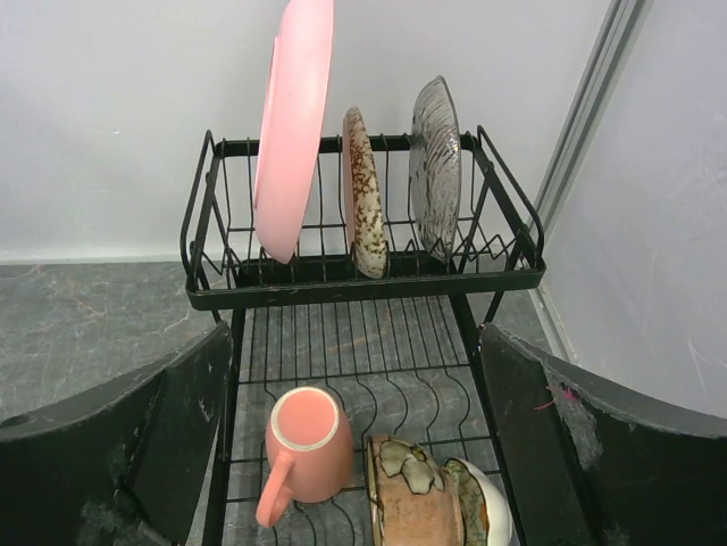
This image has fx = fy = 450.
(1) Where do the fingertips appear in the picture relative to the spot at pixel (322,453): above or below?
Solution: above
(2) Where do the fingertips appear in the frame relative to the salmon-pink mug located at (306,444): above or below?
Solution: above
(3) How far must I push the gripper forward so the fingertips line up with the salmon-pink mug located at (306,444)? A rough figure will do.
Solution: 48 millimeters
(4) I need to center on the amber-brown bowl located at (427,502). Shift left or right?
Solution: right
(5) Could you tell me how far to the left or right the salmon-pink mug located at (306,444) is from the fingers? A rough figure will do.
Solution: left: 43 millimeters
